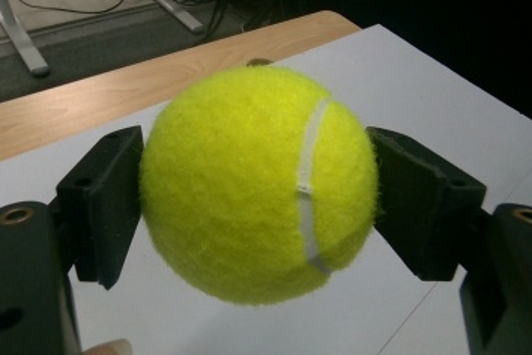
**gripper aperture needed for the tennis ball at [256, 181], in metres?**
0.068 metres.

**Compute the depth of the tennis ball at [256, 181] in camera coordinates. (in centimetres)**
7.7 centimetres.

